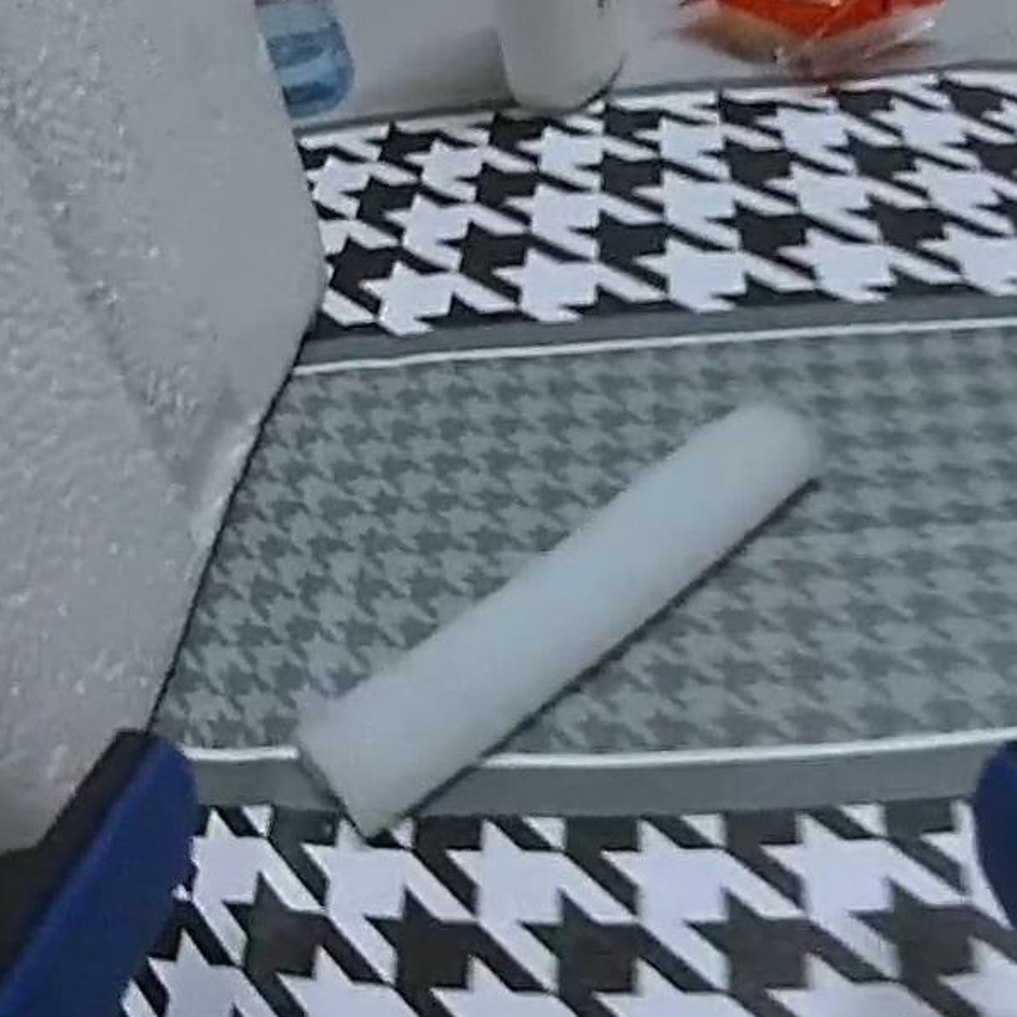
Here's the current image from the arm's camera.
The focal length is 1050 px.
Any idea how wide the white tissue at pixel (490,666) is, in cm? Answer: The white tissue at pixel (490,666) measures 1.9 cm across.
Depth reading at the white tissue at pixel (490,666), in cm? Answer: Measured from the camera, the white tissue at pixel (490,666) is 16.4 cm away.
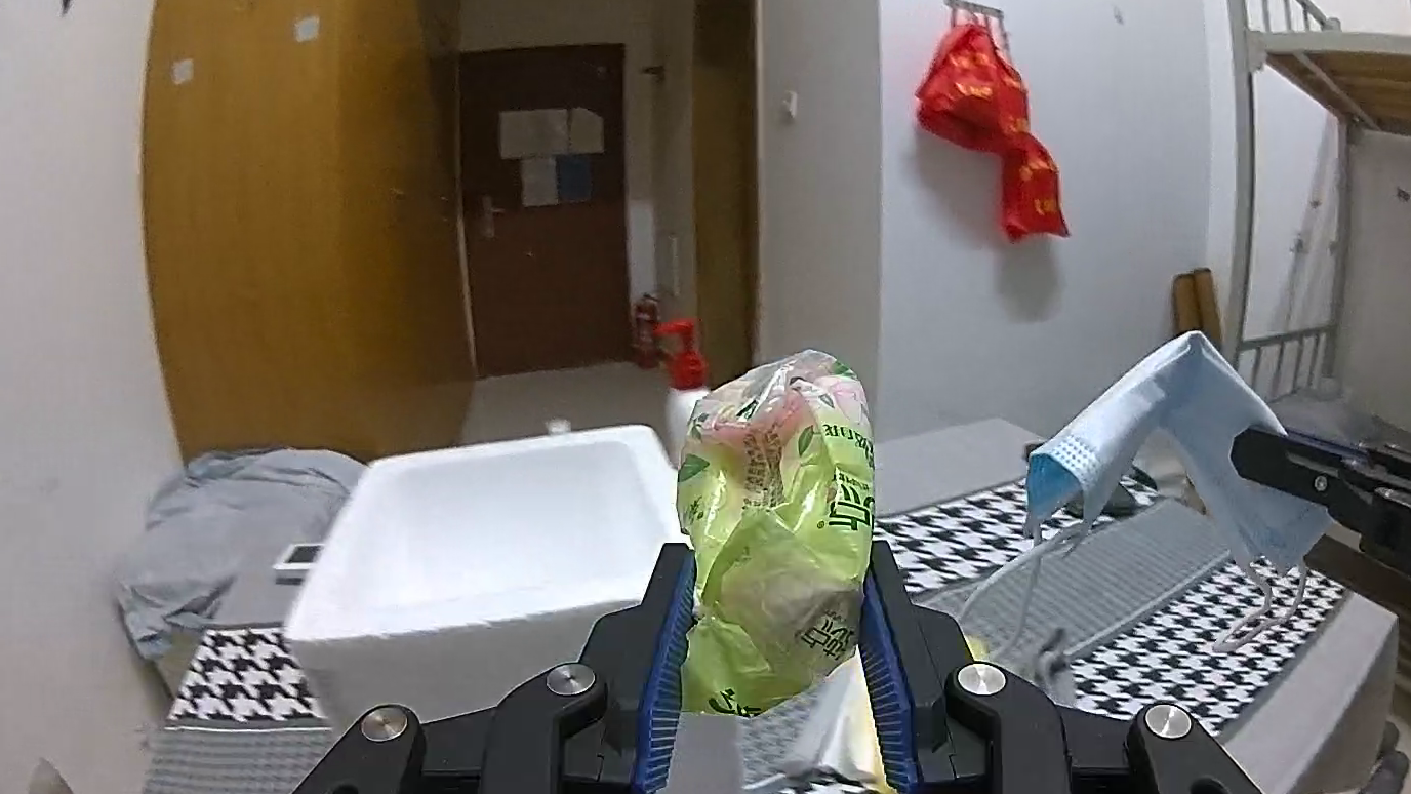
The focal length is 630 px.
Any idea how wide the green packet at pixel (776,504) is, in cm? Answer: The green packet at pixel (776,504) measures 3.4 cm across.
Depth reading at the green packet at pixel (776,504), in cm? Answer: Measured from the camera, the green packet at pixel (776,504) is 11.1 cm away.
